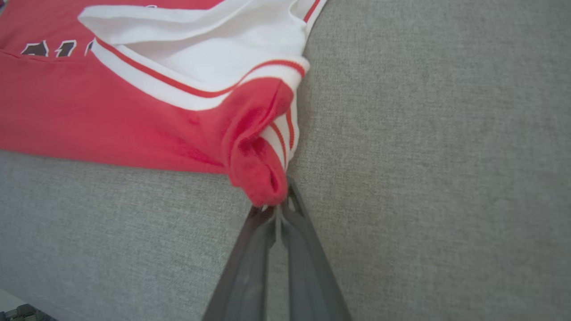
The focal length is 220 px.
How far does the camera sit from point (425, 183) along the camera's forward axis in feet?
0.319

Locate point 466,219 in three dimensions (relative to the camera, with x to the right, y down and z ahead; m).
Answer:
(0.077, 0.025, 0.091)

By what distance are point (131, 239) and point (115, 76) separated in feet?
0.338

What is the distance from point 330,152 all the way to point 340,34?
0.077 metres

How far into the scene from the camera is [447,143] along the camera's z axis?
0.330 feet

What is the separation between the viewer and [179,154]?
11.7 centimetres

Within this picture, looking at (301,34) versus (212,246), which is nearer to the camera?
(212,246)

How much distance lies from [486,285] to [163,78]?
0.187m

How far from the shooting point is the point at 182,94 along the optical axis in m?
0.122

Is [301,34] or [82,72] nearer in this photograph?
[301,34]

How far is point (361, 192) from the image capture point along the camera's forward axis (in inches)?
3.97

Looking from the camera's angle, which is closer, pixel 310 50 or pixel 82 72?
pixel 310 50

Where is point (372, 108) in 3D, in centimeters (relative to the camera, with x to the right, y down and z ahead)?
(4.5, -2.6, 11.2)

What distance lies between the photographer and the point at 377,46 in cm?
12.5

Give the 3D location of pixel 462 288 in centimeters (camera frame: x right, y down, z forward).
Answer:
(7.2, 5.3, 8.6)

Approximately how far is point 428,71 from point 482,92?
27 millimetres

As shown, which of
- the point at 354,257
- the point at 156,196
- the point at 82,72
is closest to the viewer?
the point at 354,257

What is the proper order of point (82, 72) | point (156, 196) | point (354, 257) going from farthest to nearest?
point (82, 72)
point (156, 196)
point (354, 257)

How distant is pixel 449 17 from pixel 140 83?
0.622ft

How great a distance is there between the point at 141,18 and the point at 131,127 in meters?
0.065

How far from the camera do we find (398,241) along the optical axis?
93 mm

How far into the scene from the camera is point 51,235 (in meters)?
0.133

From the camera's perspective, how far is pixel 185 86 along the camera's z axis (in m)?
0.123
